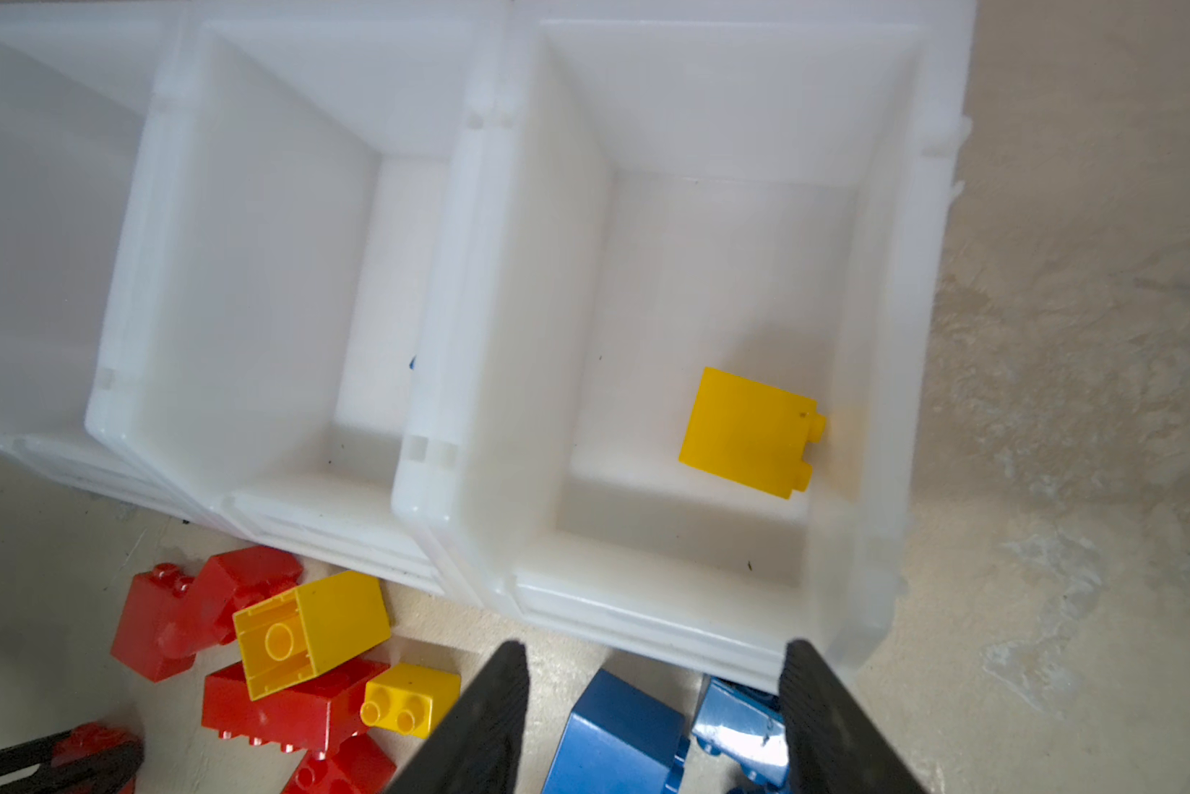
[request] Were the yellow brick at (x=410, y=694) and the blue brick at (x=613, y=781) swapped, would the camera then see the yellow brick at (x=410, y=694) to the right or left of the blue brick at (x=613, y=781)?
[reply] right
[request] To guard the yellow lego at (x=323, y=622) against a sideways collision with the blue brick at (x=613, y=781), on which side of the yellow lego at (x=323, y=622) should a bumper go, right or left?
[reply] right
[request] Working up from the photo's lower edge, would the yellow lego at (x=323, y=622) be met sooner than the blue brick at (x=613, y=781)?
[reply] no
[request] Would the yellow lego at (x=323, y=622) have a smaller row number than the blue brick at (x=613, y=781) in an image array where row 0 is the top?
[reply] yes
